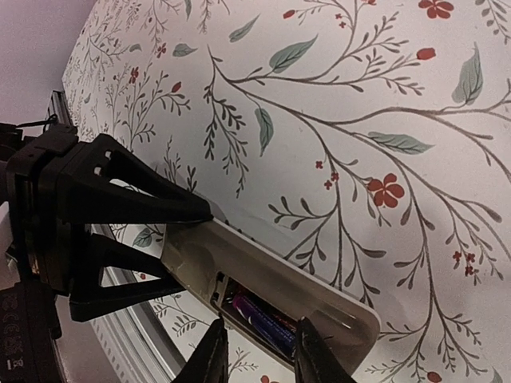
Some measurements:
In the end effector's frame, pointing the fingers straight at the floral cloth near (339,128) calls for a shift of 3.8 cm to the right and 6.2 cm up.
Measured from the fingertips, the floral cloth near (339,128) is 9.3 cm away.
